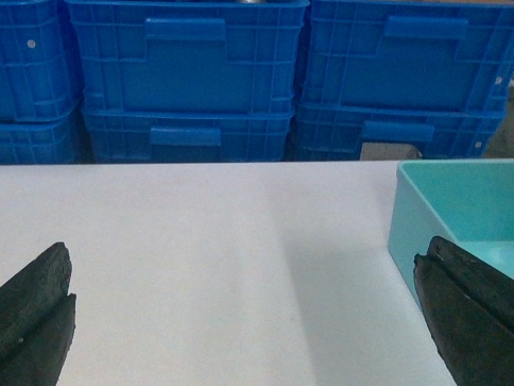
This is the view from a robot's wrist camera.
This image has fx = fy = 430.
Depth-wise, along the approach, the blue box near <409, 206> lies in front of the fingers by 24 cm.
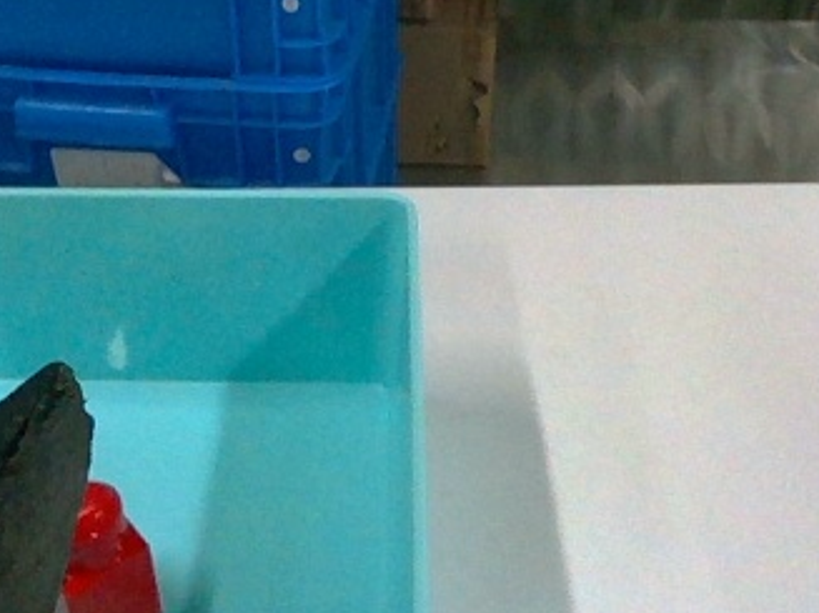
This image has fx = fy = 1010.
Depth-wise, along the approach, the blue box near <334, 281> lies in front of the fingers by 28 cm.
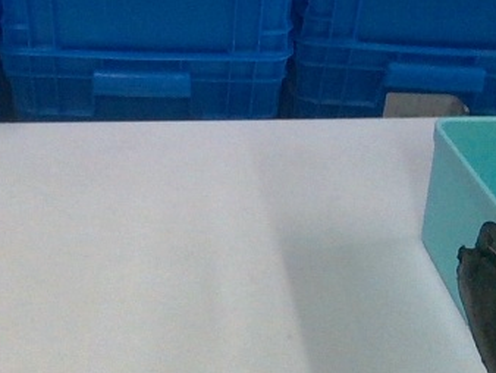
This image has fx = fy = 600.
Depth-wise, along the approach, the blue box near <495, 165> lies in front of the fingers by 28 cm.
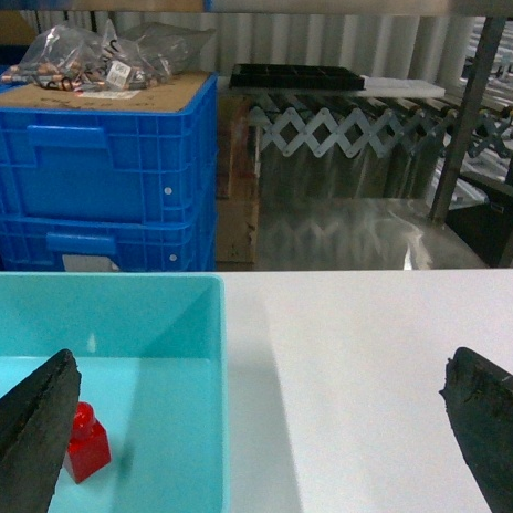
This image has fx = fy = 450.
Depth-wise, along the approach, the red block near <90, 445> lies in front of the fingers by 14 cm.
